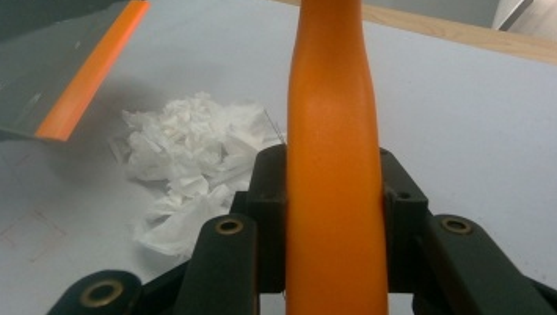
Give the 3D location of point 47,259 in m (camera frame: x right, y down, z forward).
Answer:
(-0.142, 0.063, 0.214)

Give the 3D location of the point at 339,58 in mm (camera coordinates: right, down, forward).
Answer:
(17, -27, 93)

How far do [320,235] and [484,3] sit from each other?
1695 millimetres

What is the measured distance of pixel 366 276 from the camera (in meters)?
0.073

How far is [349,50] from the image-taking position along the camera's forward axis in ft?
0.307

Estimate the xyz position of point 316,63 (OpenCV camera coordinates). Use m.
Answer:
(0.010, -0.026, 0.094)

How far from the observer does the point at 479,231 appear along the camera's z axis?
7.0 cm

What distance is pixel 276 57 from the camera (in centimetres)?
37.6

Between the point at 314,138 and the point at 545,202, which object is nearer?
the point at 314,138

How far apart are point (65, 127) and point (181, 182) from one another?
0.238 ft

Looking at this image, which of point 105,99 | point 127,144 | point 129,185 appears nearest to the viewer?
point 129,185

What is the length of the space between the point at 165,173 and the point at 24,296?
10.3 centimetres

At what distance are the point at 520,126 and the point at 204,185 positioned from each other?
23.8cm

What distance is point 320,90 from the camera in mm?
91

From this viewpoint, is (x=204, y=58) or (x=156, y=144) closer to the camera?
(x=156, y=144)

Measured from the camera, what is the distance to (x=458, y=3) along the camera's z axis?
4.752 feet

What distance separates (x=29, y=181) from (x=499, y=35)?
508mm

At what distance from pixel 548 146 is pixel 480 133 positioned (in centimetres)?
4.4

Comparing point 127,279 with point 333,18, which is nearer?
point 127,279

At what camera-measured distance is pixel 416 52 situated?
35.0 centimetres

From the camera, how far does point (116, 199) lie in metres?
0.244

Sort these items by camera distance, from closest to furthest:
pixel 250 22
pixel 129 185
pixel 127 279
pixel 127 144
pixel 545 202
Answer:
pixel 127 279 < pixel 545 202 < pixel 129 185 < pixel 127 144 < pixel 250 22

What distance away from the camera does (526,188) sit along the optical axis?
20.9 cm
